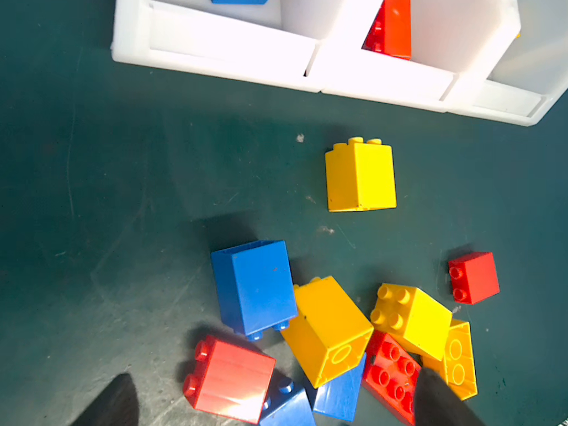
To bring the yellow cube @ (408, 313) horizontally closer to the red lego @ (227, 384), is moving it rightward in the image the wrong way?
yes
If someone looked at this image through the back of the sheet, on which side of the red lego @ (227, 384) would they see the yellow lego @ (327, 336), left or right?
left
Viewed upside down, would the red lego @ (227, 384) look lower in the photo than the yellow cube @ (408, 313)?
no
